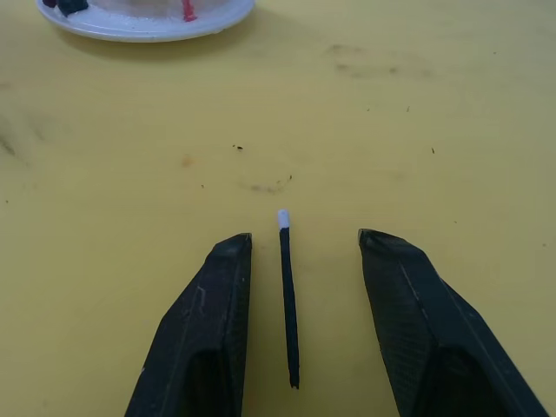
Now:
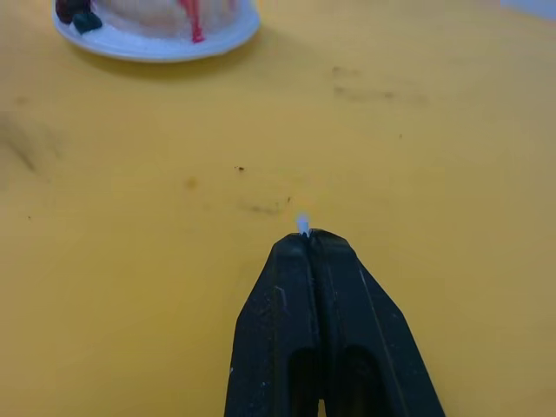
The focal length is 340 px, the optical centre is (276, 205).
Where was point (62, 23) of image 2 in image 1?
[46, 6]
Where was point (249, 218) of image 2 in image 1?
[249, 198]
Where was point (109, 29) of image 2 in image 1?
[95, 10]
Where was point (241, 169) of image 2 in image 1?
[239, 148]
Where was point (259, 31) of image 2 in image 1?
[254, 10]
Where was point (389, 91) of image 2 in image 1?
[394, 67]
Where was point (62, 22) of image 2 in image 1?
[46, 5]
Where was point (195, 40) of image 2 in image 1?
[186, 18]
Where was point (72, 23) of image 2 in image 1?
[56, 6]
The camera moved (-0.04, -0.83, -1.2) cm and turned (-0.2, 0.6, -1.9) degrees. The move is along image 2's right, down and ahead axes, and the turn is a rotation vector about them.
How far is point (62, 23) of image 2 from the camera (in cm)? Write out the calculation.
Same point in image 1: (46, 6)
Lens distortion: small
Without the rotation = (46, 6) rotated by (0.2, -0.6, 1.9) degrees = (47, -5)
Shift in y = -5 - 23 = -28 px
Pixels from centre = -5 - 205 = -210 px
Depth = (focal length · move down - pixels from centre · move ahead) / shift = (340 · (-0.83) - (-210) · (-1.2)) / (-28) = (-282.2 - 252) / (-28) = -534.2 / (-28) = 19.1 cm
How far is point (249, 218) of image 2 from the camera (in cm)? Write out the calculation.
Same point in image 1: (249, 198)
Lens distortion: small
Without the rotation = (249, 198) rotated by (0.2, -0.6, 1.9) degrees = (246, 196)
Shift in y = 196 - 218 = -22 px
Pixels from centre = 196 - 205 = -9 px
Depth = (focal length · move down - pixels from centre · move ahead) / shift = (340 · (-0.83) - (-9) · (-1.2)) / (-22) = (-282.2 - 10.8) / (-22) = -293 / (-22) = 13.3 cm
